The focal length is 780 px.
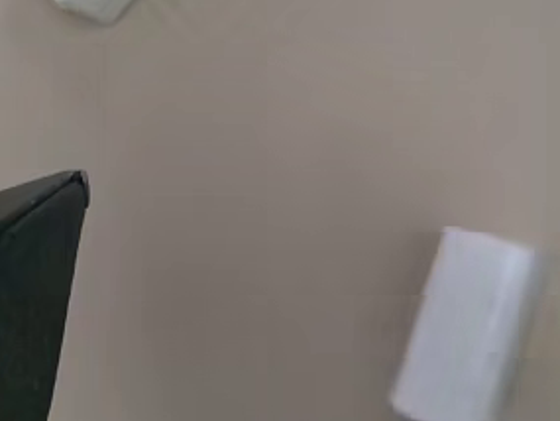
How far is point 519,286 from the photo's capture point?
18.0 cm

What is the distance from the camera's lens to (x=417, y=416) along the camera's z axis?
186 mm

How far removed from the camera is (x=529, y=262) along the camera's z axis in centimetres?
18.1

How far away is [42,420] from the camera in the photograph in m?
0.087

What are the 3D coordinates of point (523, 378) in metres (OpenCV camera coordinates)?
(0.061, 0.042, 0.200)

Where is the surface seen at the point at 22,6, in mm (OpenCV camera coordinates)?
(-98, -78, 290)

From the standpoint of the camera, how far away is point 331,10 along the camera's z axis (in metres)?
0.235

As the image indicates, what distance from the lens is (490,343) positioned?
0.179 meters

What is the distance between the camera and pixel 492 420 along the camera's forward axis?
184mm

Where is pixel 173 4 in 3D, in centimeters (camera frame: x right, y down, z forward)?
(-3.6, -7.1, 26.2)

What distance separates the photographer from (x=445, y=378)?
0.595 ft

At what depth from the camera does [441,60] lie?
0.218 metres
